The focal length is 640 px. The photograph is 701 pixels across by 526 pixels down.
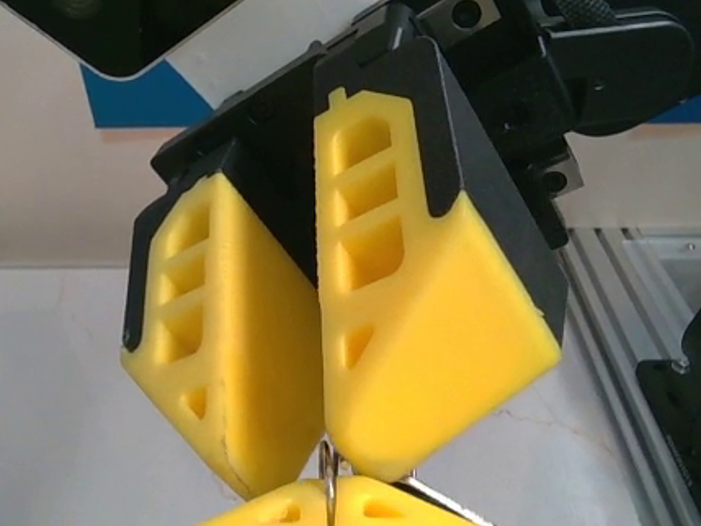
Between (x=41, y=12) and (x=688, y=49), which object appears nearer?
(x=41, y=12)

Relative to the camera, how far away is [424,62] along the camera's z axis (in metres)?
0.110

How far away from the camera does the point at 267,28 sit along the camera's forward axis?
141 mm

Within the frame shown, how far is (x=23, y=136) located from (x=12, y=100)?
4.0 cm

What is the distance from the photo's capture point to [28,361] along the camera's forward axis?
56.1 cm

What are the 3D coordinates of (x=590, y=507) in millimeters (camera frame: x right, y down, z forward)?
(166, 169, 447)

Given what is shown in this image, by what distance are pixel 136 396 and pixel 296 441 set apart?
45.5cm

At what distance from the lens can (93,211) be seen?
71.7cm

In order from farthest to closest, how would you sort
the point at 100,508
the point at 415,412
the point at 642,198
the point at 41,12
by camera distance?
1. the point at 642,198
2. the point at 100,508
3. the point at 41,12
4. the point at 415,412

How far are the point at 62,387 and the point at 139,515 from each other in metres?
0.154

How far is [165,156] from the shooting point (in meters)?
0.151

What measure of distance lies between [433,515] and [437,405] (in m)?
0.018

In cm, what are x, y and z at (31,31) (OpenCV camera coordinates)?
(-30.4, -22.1, 60.1)

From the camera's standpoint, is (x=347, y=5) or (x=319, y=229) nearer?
(x=319, y=229)

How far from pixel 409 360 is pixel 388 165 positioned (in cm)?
3.2

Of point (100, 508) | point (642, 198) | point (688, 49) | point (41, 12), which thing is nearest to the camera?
point (41, 12)

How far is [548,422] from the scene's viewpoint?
0.506 meters

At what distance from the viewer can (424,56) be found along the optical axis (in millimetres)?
111

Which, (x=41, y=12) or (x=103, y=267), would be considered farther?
(x=103, y=267)

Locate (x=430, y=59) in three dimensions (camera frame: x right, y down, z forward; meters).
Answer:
(0.013, -0.034, 0.110)

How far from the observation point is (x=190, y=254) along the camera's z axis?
0.124 metres

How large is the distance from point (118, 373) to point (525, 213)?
0.503 m

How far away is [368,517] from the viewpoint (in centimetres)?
8.0
